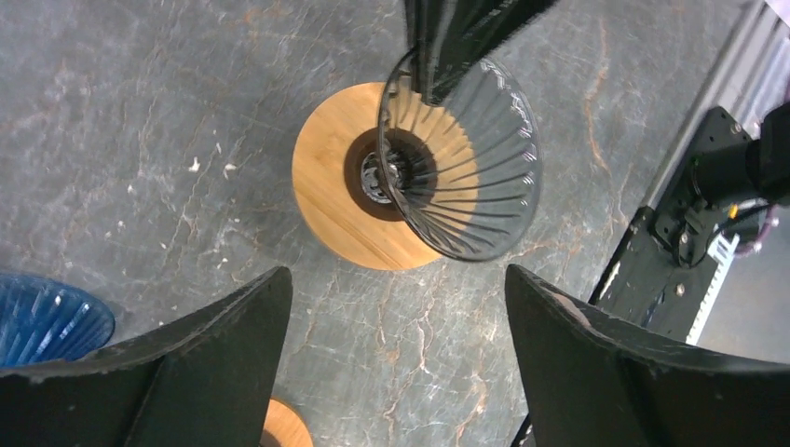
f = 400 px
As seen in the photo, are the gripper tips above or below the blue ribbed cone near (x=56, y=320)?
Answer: above
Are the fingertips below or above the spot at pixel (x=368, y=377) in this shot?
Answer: above
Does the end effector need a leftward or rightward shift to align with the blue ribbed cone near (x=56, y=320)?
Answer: left
